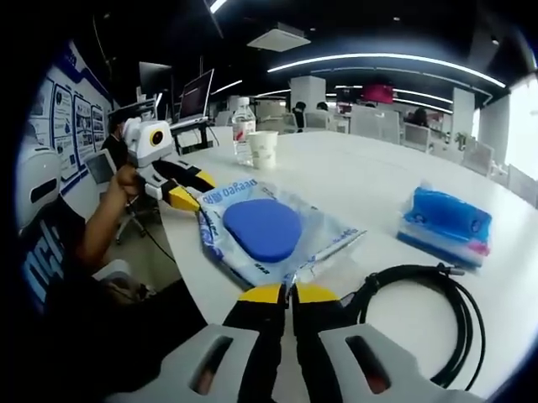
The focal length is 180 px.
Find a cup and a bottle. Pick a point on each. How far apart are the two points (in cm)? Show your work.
Cup: pixel (262, 142), depth ~ 37.8 cm
Bottle: pixel (244, 119), depth ~ 40.1 cm
Gap in the image plane ~ 9.0 cm
Depth gap = 40.1 - 37.8 = 2.3 cm
Distance = sqrt(gap in the image plane**2 + depth gap**2) = sqrt(9.0**2 + 2.3**2) = 9.3 cm
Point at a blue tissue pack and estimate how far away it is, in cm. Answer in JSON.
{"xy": [434, 220], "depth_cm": 16.3}
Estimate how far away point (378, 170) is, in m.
0.417
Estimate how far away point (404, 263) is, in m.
0.151
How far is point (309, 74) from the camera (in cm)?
417.1
